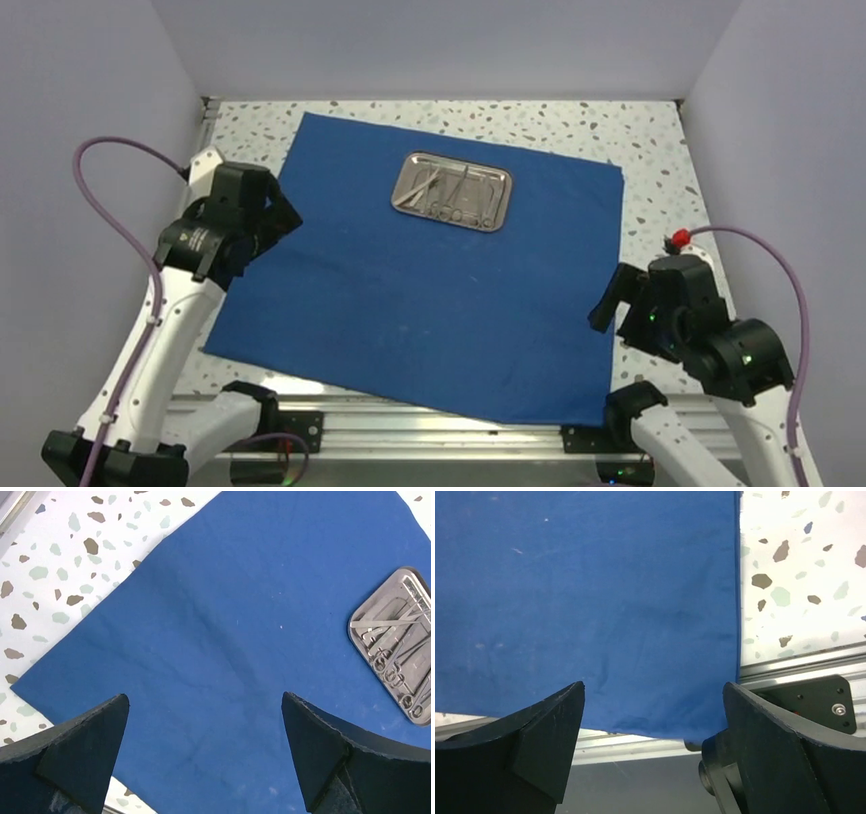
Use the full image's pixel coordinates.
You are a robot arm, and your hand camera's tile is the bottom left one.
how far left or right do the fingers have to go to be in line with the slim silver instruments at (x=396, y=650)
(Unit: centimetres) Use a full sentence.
Centering the tool tip on the slim silver instruments at (x=396, y=650) calls for a sideways translation of 29.9 cm right.

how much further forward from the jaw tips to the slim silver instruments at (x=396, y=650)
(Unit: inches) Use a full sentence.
Measured along the approach axis, the fingertips are short of the slim silver instruments at (x=396, y=650) by 8.1 in.

